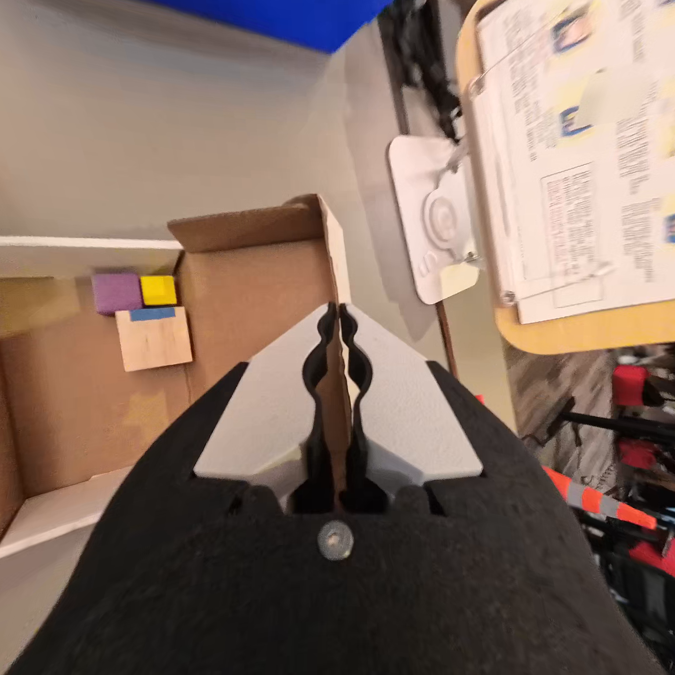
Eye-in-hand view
**Question:** Is it the blue bin near (255, 14) or the lid near (255, 312) that's farther from the camera?
**Answer:** the blue bin

**Question:** quick q: the spot at pixel (438, 111) under 30 cm from the cam?
**Answer:** no

**Question:** Range to the spot at pixel (190, 209)? Report lengths in centimeters.
**Answer:** 24.4 cm

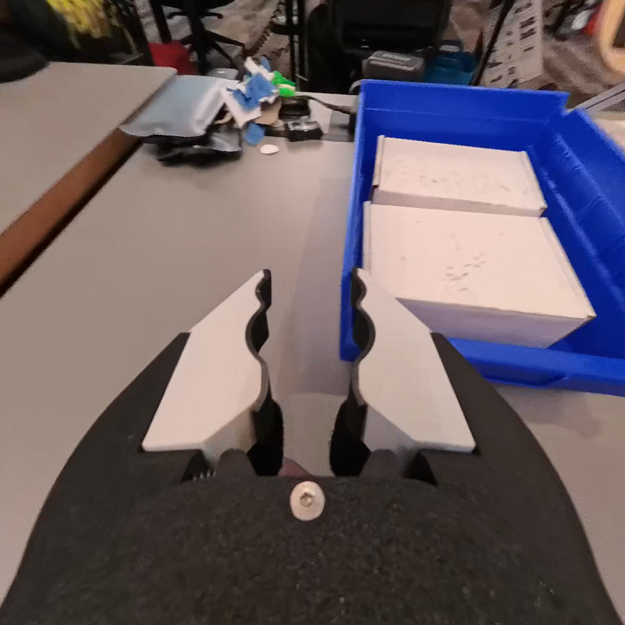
**Question:** Is it the spot at pixel (331, 186) or the spot at pixel (608, 169) that's farther from the camera?
**Answer:** the spot at pixel (331, 186)

**Question:** quick q: the spot at pixel (73, 587) under 2.4 cm from the cam?
**Answer:** no

**Question:** Range to the plain grey table near (156, 275)? Report lengths in centimeters.
**Answer:** 27.8 cm

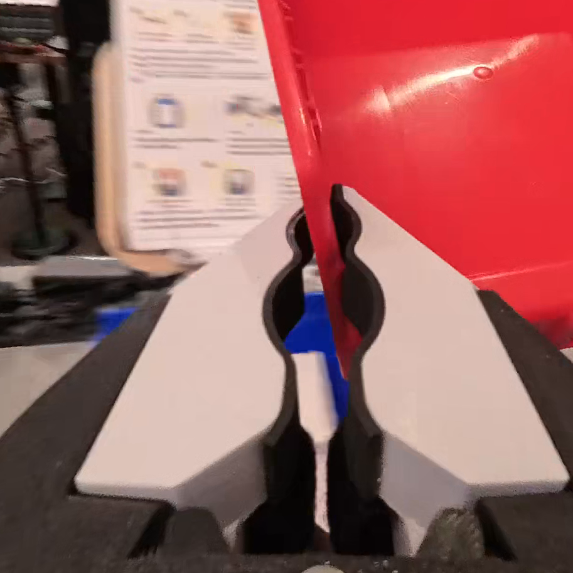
**Question:** Is it the spot at pixel (85, 201) or the spot at pixel (563, 247) that's farther from the camera?
**Answer:** the spot at pixel (85, 201)

**Question:** quick q: the spot at pixel (122, 442) under 18 cm from the cam?
**Answer:** yes

**Question:** Range to the spot at pixel (523, 260)? Report lengths in centimeters.
**Answer:** 18.9 cm

